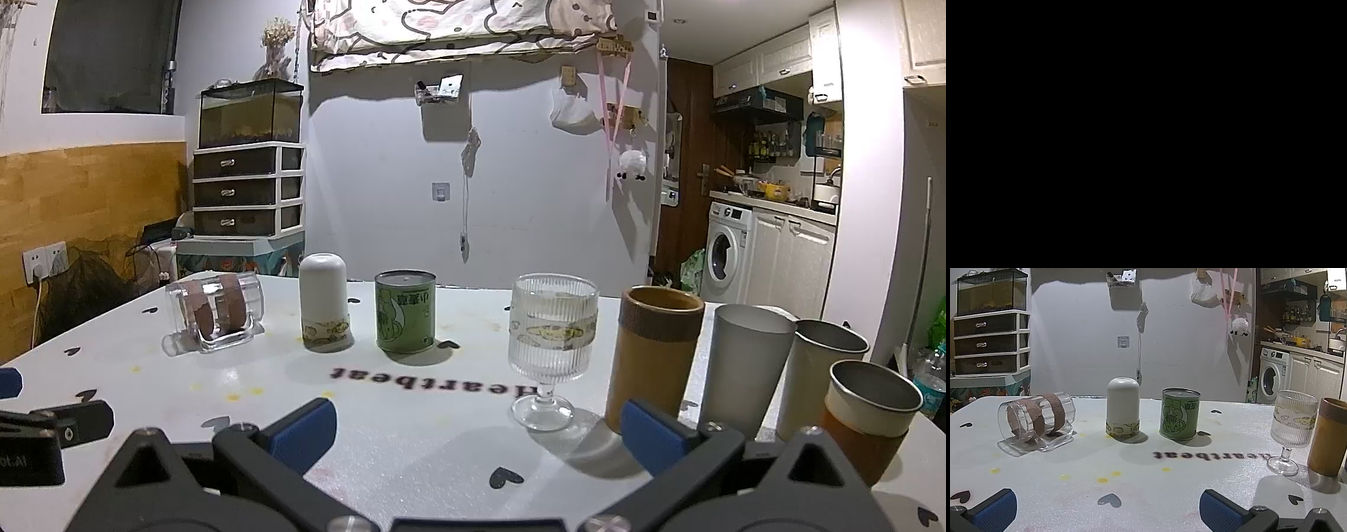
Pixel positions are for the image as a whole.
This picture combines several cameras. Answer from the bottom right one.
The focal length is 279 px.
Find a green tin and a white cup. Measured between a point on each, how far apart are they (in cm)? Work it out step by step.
Green tin: at (1180, 413), depth ~ 48.3 cm
White cup: at (1122, 413), depth ~ 50.3 cm
Offset in the image plane ~ 10.2 cm
Depth offset = 50.3 - 48.3 = 2.0 cm
Distance = sqrt(offset in the image plane**2 + depth offset**2) = sqrt(10.2**2 + 2.0**2) = 10.4 cm
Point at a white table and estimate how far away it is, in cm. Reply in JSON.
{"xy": [1072, 520], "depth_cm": 29.0}
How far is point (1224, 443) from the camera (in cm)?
48.3
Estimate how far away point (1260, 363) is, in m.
3.027
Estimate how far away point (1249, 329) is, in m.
1.214
